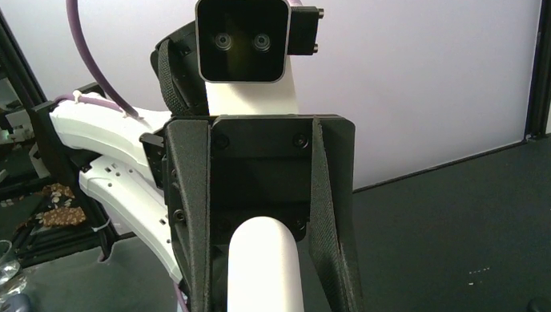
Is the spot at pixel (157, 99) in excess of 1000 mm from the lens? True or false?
false
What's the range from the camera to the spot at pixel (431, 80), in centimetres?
Around 74.6 cm.
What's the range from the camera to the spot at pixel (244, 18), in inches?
The spot at pixel (244, 18) sits about 5.9 in away.
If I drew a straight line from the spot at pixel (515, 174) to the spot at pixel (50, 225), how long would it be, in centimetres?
Just about 107.3 cm.
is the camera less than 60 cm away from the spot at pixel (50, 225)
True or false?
false
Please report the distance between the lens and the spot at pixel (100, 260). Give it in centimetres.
It's roughly 70.9 cm from the lens.
